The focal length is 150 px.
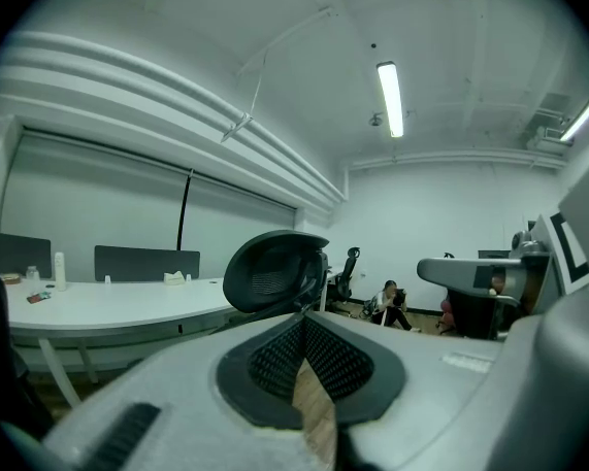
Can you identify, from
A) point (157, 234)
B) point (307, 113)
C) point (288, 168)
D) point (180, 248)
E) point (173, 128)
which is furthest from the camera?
point (307, 113)

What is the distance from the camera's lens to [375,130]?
84.67 inches

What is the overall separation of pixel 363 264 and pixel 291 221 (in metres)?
1.56

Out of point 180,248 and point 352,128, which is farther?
point 352,128

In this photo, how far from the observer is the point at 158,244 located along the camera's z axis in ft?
3.72

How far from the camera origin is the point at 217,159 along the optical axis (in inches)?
53.62

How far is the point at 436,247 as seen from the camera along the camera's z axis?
81.64 inches

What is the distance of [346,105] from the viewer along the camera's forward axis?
5.975 feet

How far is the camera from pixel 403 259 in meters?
2.36

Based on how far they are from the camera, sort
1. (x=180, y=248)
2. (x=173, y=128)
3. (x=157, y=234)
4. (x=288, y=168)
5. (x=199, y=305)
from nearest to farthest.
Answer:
(x=199, y=305) < (x=173, y=128) < (x=157, y=234) < (x=180, y=248) < (x=288, y=168)

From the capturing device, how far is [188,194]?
133.7cm

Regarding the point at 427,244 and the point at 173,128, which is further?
the point at 427,244

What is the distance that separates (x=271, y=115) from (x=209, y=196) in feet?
4.47

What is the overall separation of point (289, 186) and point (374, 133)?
5.873 ft

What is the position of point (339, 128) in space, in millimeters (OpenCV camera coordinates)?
(759, -1818, 2282)

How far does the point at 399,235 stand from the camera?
2.45m

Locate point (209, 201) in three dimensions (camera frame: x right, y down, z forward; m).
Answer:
(-0.894, -0.363, 1.519)

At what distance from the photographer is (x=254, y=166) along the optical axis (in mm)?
1637

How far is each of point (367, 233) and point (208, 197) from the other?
2.63 m

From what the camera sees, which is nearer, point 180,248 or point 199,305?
point 199,305

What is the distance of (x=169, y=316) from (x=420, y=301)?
10.618 ft

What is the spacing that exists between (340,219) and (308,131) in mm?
1765

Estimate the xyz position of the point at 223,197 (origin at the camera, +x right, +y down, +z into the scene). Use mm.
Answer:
(-798, -431, 1641)
